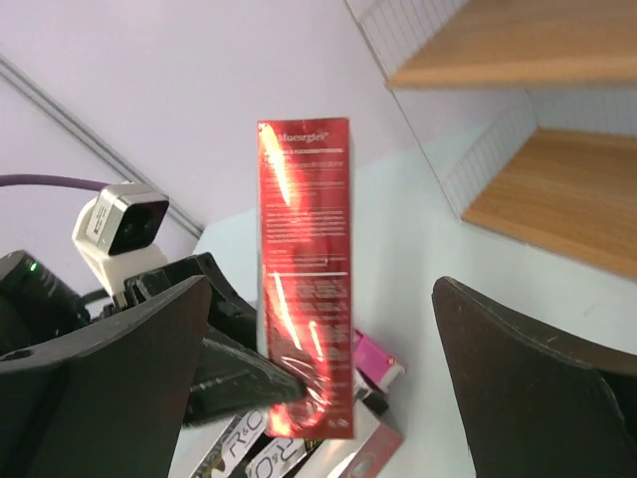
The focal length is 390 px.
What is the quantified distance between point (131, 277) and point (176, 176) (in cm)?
77.4

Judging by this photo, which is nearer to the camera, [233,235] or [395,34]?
[395,34]

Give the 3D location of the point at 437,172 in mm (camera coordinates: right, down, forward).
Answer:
(197, -118, 668)

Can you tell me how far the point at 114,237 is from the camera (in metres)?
0.251

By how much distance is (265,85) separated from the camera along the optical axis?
0.720 metres

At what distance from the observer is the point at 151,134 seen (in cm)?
87.3

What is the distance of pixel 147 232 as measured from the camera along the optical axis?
27.6cm

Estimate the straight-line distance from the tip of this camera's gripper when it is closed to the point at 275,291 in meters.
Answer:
0.104

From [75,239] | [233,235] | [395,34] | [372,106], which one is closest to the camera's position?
[75,239]

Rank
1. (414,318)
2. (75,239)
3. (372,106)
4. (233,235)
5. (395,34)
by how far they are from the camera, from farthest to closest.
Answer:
(233,235) → (372,106) → (414,318) → (395,34) → (75,239)

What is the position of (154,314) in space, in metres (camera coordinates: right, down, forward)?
(-0.045, 0.020, 0.104)

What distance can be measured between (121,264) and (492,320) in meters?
0.240

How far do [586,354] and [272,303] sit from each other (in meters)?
0.192

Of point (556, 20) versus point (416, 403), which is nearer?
point (556, 20)

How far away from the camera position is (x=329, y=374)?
242 mm

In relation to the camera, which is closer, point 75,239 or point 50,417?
point 50,417

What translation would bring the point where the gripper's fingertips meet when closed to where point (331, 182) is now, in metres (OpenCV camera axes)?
(0.007, -0.054, 0.096)

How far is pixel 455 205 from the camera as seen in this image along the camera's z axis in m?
0.561

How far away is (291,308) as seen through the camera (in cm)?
24.6

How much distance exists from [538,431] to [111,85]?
0.929m

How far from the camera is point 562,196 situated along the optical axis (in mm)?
483

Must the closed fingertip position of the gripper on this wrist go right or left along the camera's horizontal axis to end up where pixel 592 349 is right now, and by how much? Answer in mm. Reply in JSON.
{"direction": "right", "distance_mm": 57}

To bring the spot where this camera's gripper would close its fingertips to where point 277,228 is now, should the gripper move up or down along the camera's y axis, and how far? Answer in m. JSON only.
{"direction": "up", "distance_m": 0.025}

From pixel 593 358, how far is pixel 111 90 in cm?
93.7

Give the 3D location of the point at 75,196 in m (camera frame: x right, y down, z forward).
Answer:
(-0.558, -0.101, 0.868)

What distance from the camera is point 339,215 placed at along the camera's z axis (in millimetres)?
244

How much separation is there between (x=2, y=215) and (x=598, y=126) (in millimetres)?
1027
